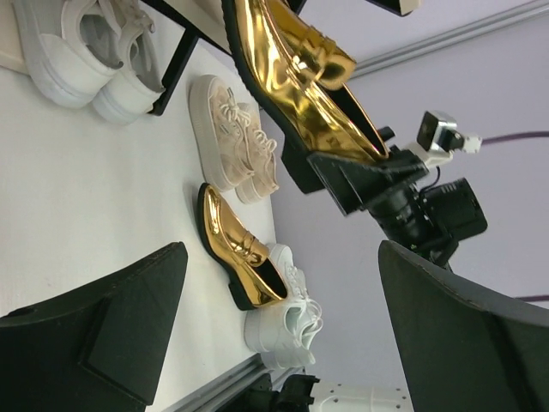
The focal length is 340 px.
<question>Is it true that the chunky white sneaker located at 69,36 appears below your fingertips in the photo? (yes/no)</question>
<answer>no</answer>
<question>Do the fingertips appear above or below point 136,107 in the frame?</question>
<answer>below</answer>
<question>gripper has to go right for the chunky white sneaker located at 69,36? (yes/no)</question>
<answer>no</answer>
